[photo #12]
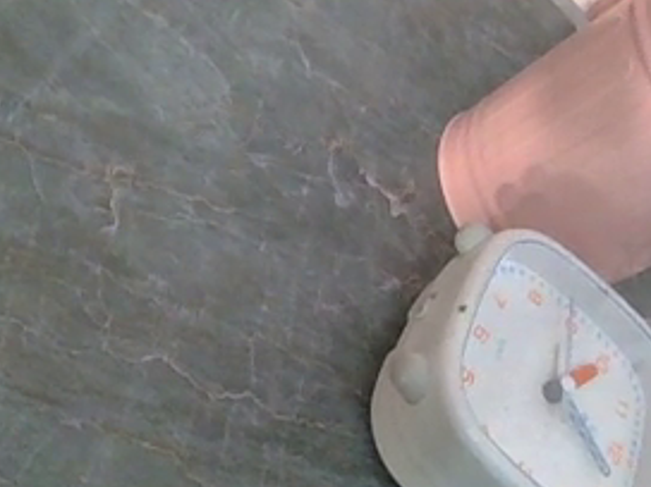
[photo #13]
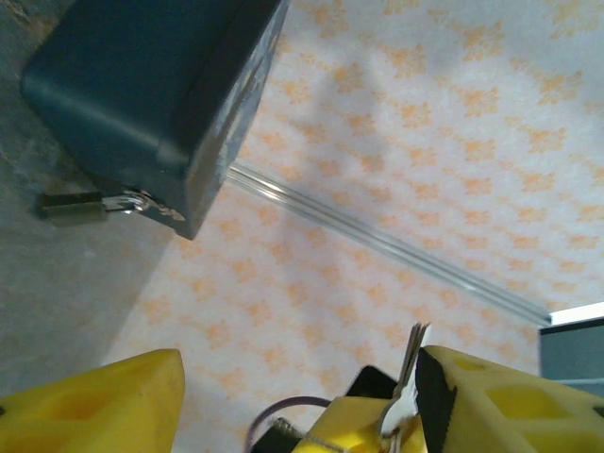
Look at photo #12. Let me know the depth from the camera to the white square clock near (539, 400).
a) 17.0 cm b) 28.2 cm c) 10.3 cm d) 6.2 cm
b
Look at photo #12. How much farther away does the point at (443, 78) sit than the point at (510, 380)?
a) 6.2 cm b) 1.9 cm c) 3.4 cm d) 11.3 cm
d
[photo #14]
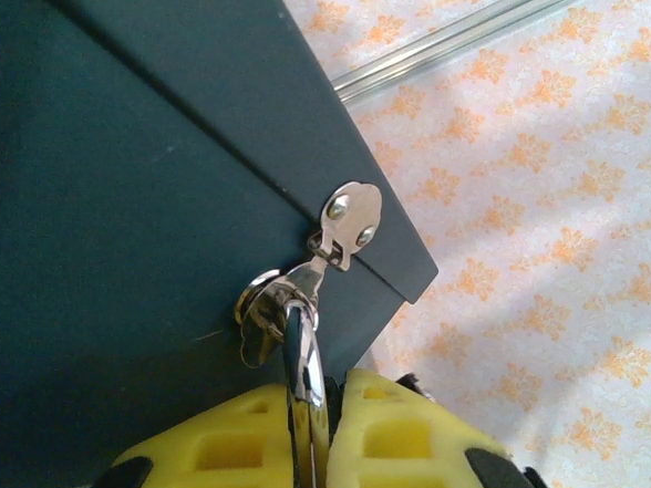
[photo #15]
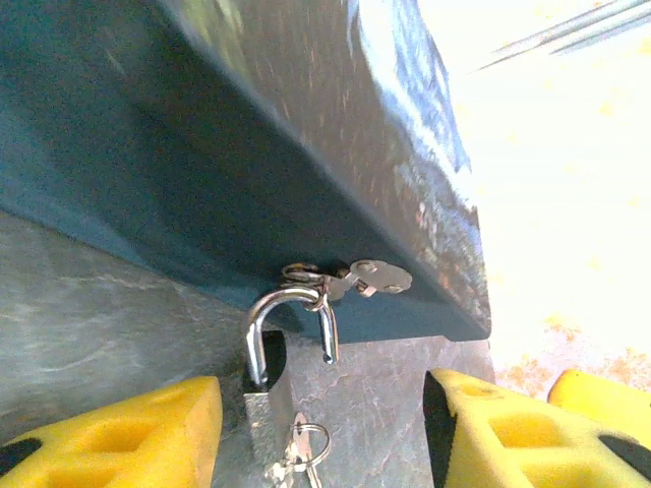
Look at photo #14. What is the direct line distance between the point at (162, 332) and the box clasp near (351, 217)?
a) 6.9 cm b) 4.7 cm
b
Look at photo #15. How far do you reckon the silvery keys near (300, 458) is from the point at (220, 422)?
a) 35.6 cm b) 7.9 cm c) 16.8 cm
b
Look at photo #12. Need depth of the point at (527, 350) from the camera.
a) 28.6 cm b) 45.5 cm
a
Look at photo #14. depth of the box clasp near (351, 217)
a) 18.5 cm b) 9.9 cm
b
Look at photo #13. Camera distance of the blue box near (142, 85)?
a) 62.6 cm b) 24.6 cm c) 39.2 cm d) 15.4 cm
d
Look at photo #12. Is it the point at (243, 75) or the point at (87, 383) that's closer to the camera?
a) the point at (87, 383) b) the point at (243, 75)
a
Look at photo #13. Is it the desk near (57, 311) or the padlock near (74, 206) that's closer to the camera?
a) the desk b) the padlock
b
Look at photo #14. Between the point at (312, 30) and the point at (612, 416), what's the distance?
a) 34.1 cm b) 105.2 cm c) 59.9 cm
c
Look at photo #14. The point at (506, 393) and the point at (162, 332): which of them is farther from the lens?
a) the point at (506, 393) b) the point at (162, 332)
a
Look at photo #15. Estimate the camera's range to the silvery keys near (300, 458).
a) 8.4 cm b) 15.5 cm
b
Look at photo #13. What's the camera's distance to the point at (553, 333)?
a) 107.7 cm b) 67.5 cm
a
